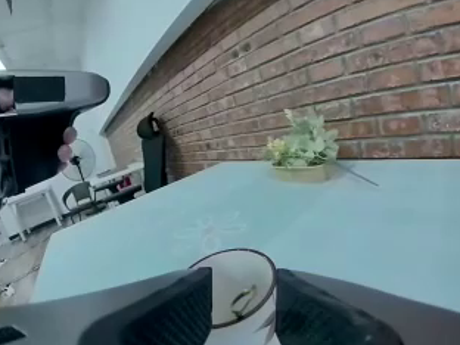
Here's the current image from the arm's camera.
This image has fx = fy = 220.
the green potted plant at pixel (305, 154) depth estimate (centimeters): 53.3
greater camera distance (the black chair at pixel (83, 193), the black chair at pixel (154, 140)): black chair at pixel (83, 193)
